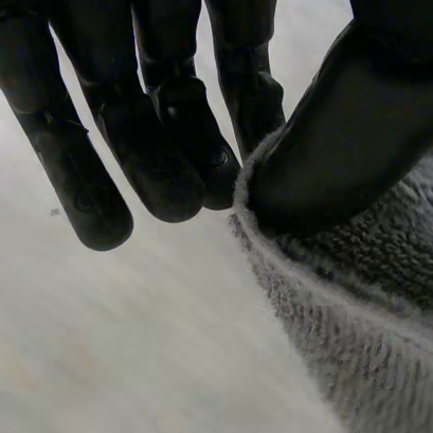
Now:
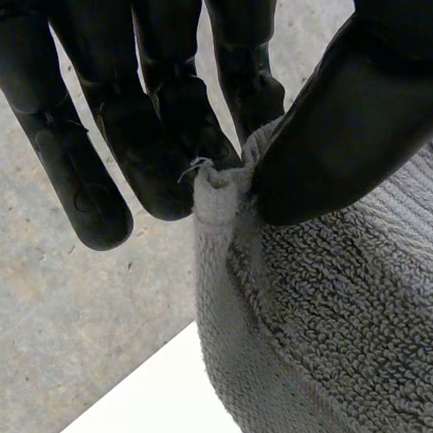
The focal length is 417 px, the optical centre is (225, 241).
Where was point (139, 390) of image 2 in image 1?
out of view
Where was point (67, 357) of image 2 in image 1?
out of view
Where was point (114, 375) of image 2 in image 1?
out of view
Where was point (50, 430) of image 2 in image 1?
out of view
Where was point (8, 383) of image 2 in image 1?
out of view
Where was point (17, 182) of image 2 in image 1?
out of view
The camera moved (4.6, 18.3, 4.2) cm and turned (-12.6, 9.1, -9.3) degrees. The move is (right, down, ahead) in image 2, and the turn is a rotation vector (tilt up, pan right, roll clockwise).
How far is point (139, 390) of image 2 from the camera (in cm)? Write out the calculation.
Match in image 1: out of view, so can't triangulate
Depth ≈ 43.0 cm
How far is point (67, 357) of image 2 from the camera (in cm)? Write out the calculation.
Match in image 1: out of view, so can't triangulate
Depth ≈ 44.9 cm
